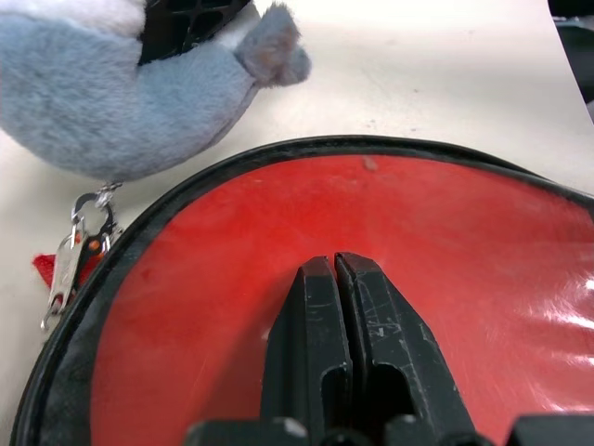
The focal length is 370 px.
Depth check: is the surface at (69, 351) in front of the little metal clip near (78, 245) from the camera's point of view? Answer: yes
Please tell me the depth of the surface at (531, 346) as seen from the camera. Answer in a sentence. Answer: The surface at (531, 346) has a depth from the camera of 3.8 inches.
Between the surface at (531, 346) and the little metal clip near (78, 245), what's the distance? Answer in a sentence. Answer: The surface at (531, 346) and the little metal clip near (78, 245) sit about 5.5 inches from each other.
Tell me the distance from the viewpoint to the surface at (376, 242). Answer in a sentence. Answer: As far as I can tell, the surface at (376, 242) is 4.6 inches from the camera.
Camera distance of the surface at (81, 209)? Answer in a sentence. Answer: The surface at (81, 209) lies at roughly 5.1 inches from the camera.
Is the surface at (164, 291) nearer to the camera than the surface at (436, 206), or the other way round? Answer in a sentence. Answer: Measured from the camera, the closer of the surface at (436, 206) and the surface at (164, 291) is the surface at (164, 291).
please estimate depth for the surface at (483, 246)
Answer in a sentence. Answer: The surface at (483, 246) lies at roughly 4.7 inches from the camera.
